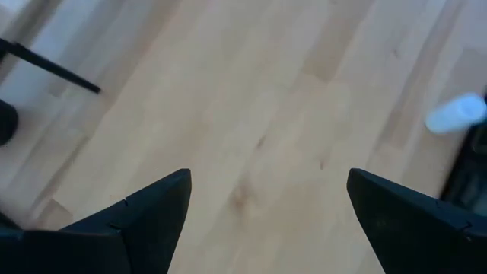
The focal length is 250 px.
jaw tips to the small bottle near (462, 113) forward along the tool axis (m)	0.17
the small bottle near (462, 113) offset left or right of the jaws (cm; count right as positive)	23
